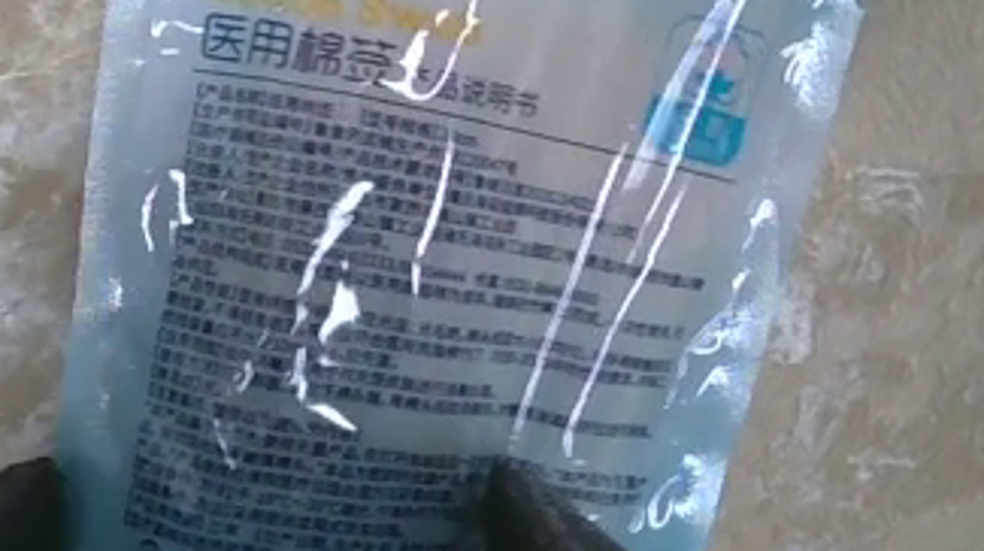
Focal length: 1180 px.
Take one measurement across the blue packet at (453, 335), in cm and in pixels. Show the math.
Physical span ≈ 9.2 cm
Edge pixels: (84, 231), (742, 417)
Apparent span = √((742 - 84)² + (417 - 231)²) = 684 px
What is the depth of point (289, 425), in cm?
13.9
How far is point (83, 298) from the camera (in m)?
0.146
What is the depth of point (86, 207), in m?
0.147
